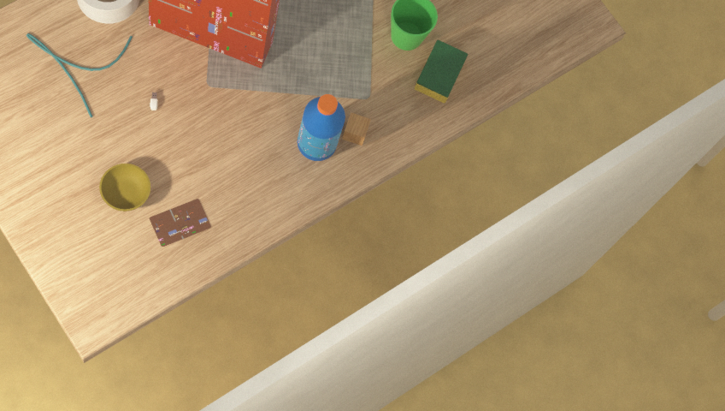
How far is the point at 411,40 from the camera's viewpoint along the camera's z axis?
228.2cm

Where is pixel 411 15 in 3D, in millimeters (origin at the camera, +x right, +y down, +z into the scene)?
(84, -325, 2332)

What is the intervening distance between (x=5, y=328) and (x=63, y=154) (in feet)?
2.76

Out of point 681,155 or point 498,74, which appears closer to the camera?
point 681,155

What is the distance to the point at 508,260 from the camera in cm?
201.8

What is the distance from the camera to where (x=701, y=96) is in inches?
73.67

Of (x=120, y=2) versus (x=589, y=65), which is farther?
(x=589, y=65)

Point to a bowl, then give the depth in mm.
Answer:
(125, 187), 2182 mm

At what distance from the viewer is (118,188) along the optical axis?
2.18m

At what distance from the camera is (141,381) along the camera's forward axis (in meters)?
2.90

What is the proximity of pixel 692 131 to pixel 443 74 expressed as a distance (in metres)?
0.47

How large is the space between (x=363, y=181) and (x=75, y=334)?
0.53m

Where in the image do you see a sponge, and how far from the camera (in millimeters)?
(440, 71), 2296 millimeters

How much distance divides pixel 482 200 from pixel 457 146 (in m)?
0.14

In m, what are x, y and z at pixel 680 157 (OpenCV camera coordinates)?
(0.518, -0.077, 2.216)

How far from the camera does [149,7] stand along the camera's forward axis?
2.23 m

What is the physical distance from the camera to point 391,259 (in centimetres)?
307.2

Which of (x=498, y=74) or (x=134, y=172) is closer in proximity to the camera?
(x=134, y=172)

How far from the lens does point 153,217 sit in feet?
7.13
